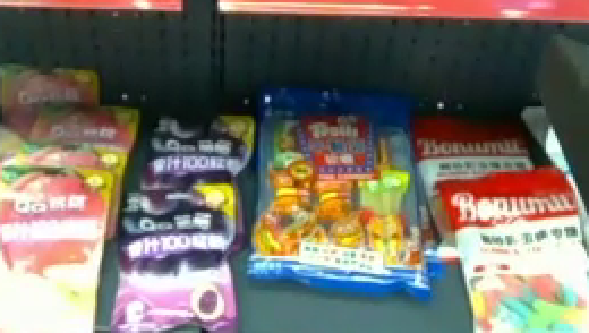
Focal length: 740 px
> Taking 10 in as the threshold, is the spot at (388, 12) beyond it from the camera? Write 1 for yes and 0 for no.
1
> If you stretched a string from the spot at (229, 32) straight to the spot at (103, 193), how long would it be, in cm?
21.8 cm
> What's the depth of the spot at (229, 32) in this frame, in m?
0.783 m
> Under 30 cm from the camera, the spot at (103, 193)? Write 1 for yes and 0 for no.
0
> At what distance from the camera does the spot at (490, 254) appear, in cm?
71.7 cm
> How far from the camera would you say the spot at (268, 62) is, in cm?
81.0 cm
